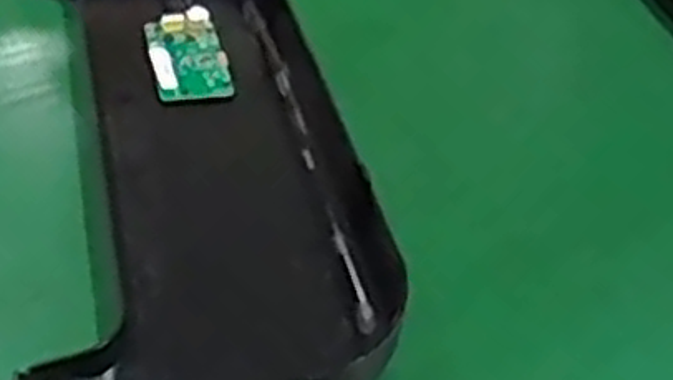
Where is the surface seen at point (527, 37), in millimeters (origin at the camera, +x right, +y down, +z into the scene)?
(172, -137, 974)

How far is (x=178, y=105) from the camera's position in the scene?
0.695 meters

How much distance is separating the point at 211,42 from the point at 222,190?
14.8 cm

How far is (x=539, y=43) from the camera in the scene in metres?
0.965

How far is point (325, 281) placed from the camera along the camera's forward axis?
1.898 ft

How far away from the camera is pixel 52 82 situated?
71.2cm

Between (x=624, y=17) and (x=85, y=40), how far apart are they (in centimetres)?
43.9

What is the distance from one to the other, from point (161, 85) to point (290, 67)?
0.086 meters

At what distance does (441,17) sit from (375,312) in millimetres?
562

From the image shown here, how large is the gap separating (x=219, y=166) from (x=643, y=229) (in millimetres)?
258

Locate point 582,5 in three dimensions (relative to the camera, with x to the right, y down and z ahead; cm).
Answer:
(21.2, -15.8, 93.3)

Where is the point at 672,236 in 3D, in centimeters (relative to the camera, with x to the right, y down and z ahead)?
(20.0, 2.8, 65.1)

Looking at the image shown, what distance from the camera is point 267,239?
23.97 inches

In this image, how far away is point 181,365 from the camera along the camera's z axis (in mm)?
523

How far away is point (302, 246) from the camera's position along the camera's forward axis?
603 millimetres

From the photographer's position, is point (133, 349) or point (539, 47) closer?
point (133, 349)

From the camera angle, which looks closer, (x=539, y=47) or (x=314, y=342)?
(x=314, y=342)

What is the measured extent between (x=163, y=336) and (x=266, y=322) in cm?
5.3

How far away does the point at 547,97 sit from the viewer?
0.950m

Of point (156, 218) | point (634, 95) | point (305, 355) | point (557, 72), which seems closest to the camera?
point (305, 355)

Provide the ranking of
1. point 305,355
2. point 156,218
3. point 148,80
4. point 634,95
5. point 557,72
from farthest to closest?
point 557,72, point 634,95, point 148,80, point 156,218, point 305,355

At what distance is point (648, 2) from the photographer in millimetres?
864

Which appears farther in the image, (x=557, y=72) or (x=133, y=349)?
(x=557, y=72)
